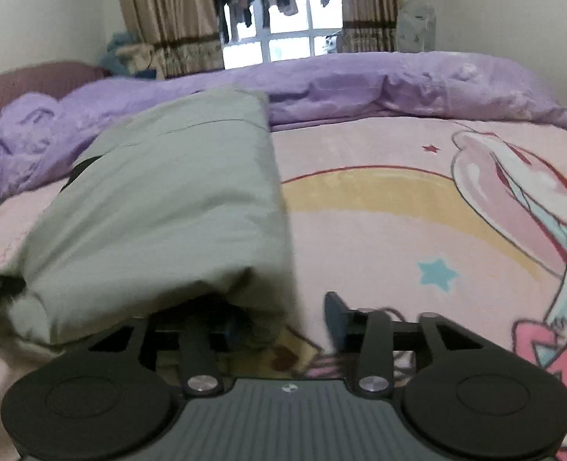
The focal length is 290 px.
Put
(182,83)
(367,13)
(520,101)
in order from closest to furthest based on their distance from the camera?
(520,101), (182,83), (367,13)

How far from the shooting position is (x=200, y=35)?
1.907 metres

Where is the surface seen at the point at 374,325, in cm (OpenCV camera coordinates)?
(2.8, 3.0, 8.5)

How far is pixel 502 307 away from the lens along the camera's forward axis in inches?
5.03

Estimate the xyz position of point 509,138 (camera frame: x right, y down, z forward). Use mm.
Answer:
(365, -149, 348)

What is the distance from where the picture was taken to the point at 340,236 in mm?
203

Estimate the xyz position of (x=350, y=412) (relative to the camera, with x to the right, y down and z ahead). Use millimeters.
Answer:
(13, 36, 48)

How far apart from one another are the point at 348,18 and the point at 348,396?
8.712ft

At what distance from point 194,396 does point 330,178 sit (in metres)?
0.250

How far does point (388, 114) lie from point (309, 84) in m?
0.148

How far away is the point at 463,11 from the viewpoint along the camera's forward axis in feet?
4.059

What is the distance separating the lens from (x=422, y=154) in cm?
30.3

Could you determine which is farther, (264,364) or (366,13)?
(366,13)

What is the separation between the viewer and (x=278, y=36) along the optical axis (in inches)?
108.02

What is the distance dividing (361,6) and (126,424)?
2700 mm

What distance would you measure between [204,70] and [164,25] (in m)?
0.558

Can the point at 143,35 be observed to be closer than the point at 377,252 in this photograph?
No

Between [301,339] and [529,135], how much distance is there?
20.95 inches

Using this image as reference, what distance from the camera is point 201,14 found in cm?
181.2

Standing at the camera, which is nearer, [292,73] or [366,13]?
[292,73]

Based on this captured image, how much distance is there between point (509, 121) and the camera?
1.352ft

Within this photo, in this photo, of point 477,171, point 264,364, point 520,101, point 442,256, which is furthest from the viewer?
point 520,101

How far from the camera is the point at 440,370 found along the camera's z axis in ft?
0.182
